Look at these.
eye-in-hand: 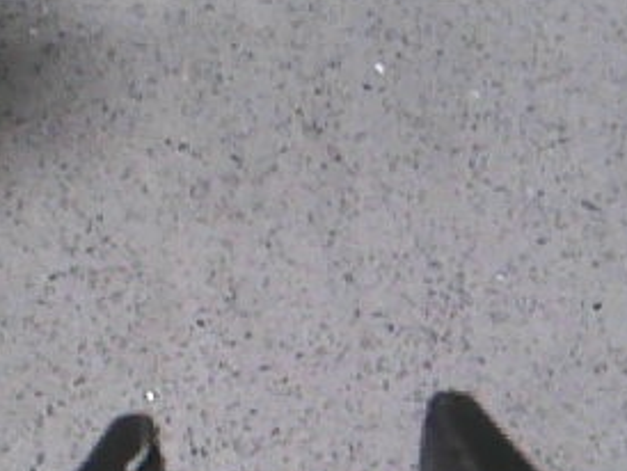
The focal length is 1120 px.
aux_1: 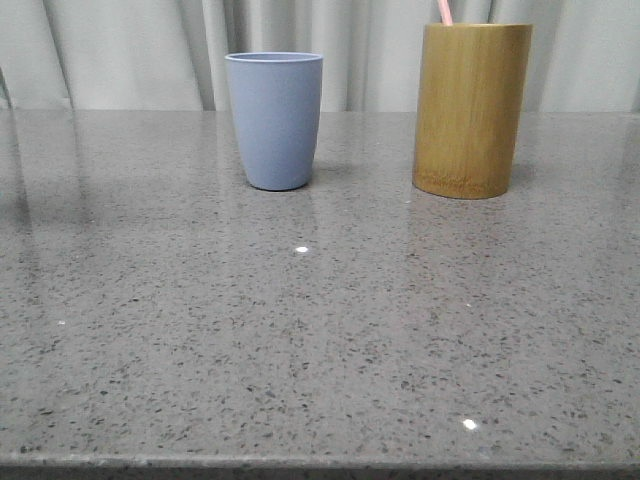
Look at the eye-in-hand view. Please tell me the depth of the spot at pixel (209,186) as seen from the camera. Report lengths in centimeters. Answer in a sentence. In camera coordinates, the spot at pixel (209,186) has a depth of 33.6 centimetres.
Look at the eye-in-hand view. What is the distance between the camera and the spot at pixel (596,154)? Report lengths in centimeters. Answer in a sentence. The spot at pixel (596,154) sits 34.0 centimetres from the camera.
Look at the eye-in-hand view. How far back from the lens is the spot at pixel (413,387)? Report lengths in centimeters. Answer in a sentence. The spot at pixel (413,387) is at a depth of 29.7 centimetres.
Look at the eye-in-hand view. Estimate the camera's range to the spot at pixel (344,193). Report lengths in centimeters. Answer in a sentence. The spot at pixel (344,193) has a depth from the camera of 33.3 centimetres.
